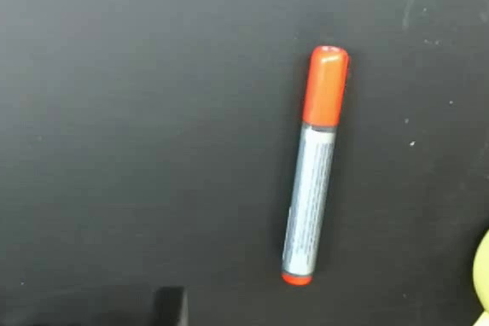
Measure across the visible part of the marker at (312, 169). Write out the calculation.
True size ≈ 13.1 cm
Edges: (295, 285), (332, 46)
Size in the image = √((332 − 295)² + (285 − 46)²) = 242 px
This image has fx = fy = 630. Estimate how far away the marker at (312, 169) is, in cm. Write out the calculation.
Distance = focal length × true size ÷ size in the image = 630 × 13.1 ÷ 242 = 34.1 cm
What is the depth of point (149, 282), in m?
0.37
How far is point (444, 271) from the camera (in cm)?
37.3
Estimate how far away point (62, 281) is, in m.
0.37
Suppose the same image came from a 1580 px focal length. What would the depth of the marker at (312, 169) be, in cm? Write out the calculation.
Distance = focal length × true size ÷ size in the image = 1580 × 13.1 ÷ 242 = 85.5 cm
